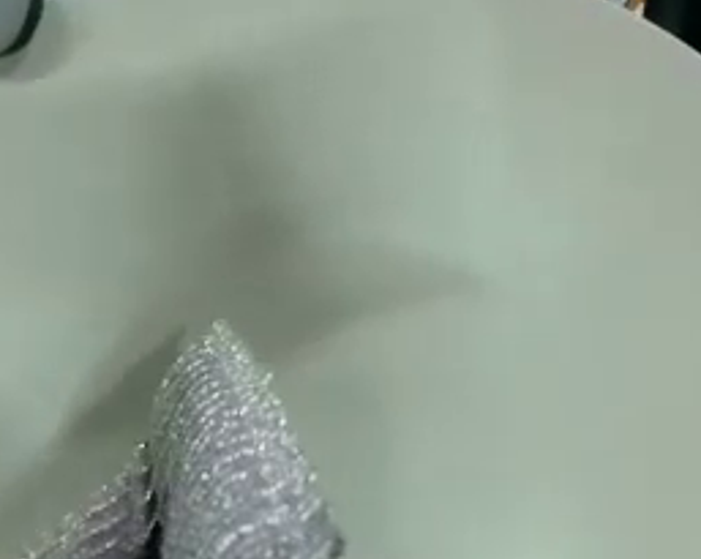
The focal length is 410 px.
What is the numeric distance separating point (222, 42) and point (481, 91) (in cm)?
8.5

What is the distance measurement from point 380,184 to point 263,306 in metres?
0.053

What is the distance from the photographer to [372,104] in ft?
0.440

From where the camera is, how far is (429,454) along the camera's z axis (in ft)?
0.425

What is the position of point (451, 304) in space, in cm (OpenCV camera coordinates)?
(3.3, 0.7, 13.9)

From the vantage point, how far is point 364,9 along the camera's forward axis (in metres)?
0.130

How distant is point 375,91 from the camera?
0.134 meters

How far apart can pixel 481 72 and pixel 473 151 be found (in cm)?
2.7

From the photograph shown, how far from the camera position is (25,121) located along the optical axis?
9.3 cm

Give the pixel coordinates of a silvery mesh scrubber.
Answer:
[235,497]

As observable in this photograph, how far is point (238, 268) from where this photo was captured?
11.9 cm

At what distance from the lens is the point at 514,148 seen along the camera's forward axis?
0.147m

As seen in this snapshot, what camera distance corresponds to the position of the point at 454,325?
138mm

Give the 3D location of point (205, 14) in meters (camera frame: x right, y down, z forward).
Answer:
(-0.038, -0.083, 0.114)

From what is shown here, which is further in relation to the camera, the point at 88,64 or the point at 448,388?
the point at 448,388

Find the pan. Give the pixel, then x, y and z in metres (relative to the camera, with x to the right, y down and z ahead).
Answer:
[511,241], at (0.055, -0.013, 0.146)

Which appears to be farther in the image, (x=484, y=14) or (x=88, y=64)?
(x=484, y=14)

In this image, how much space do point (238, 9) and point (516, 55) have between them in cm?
9.0
